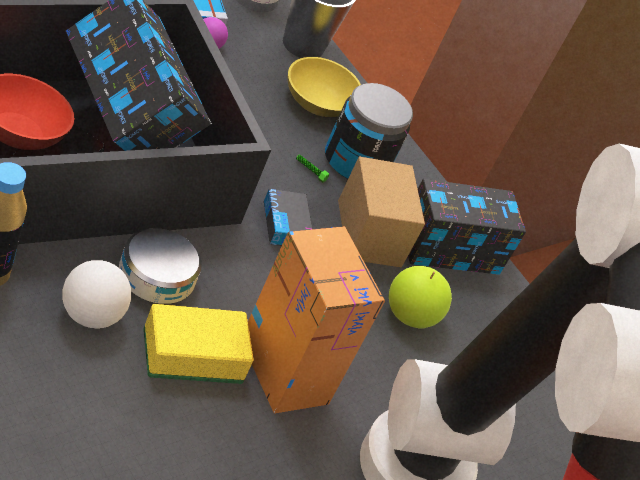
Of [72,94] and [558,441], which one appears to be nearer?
[558,441]

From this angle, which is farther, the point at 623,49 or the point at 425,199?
the point at 623,49

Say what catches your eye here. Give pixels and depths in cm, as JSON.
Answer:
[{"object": "sponge", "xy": [197, 344], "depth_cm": 141.0}]

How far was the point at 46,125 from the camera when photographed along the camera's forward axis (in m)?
1.59

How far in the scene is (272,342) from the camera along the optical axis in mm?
1421

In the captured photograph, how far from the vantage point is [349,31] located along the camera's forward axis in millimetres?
3532

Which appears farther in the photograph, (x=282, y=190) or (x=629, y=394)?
(x=282, y=190)

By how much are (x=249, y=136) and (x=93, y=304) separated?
0.919 feet

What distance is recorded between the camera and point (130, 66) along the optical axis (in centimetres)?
151.6

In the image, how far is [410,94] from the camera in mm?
3434

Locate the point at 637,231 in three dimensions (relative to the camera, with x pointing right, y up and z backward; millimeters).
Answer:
(225, 6, -987)

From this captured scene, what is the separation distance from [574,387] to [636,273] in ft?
0.30

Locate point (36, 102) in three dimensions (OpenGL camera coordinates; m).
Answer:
(-0.325, 0.158, -1.596)

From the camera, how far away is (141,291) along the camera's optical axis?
147.0 cm

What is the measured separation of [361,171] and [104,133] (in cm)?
30.5

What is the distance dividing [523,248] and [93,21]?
1741 millimetres

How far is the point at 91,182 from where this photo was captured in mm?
1449

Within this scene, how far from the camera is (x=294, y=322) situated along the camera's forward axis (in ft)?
4.51
